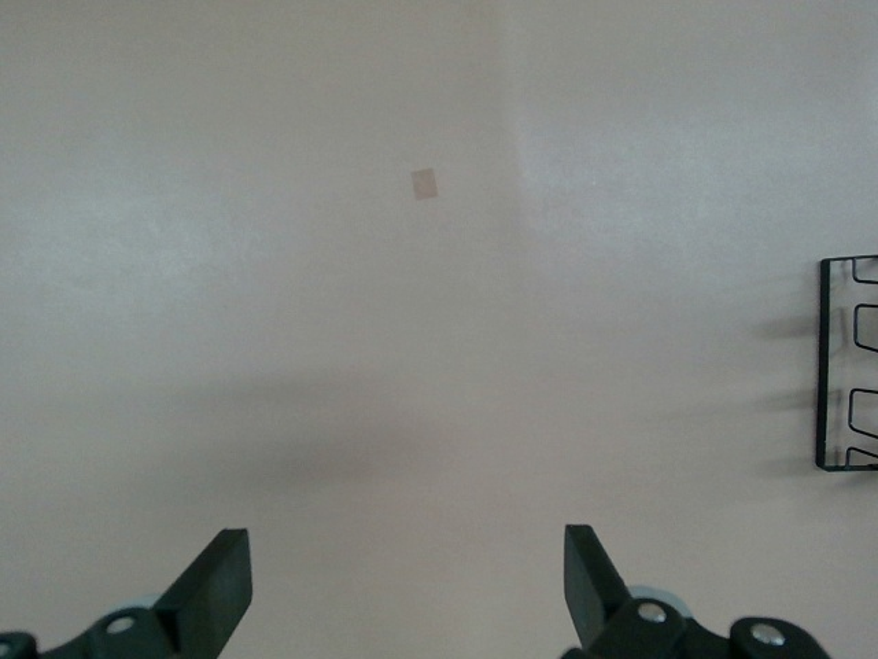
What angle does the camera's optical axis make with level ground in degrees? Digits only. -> 84
